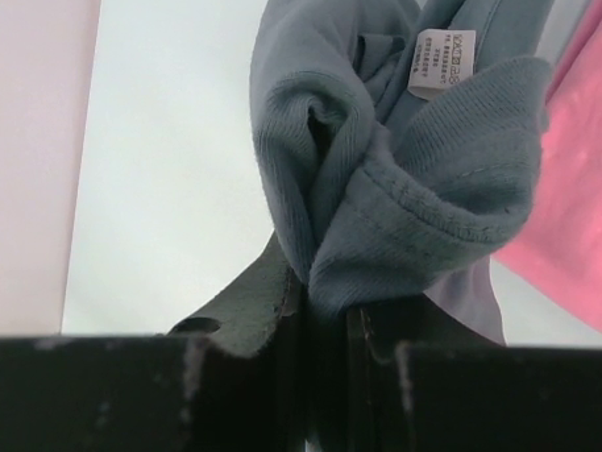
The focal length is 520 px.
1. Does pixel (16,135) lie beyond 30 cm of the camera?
yep
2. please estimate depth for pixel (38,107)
56.0 cm
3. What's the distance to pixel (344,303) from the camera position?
8.8 cm
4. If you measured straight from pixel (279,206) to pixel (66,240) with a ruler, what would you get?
66.2 cm
